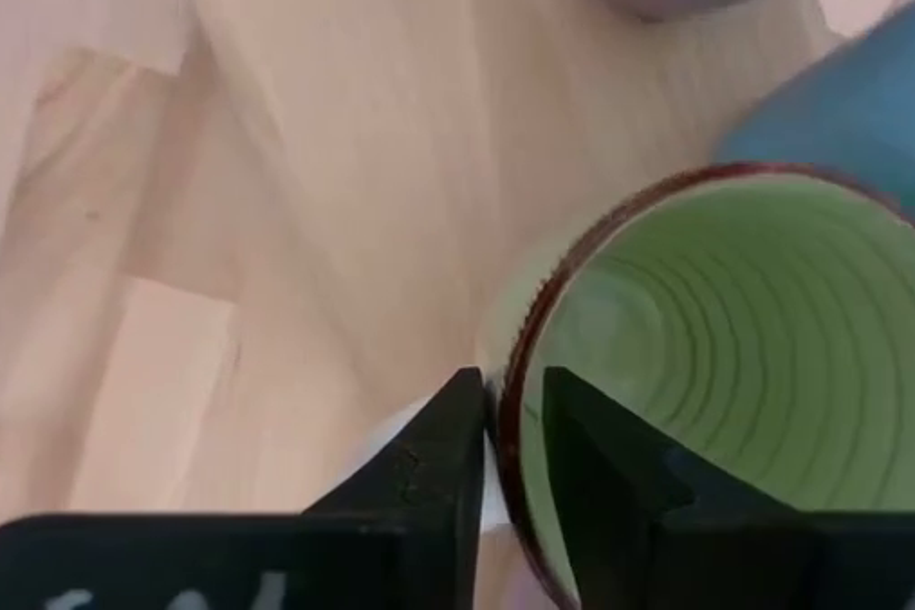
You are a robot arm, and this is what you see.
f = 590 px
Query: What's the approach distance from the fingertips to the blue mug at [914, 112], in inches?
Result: 0.8 in.
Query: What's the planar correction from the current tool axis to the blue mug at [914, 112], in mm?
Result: Right 75 mm, then up 48 mm.
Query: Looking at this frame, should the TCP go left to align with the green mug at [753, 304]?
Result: No.
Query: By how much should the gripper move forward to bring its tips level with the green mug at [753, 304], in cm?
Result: 3.5 cm.
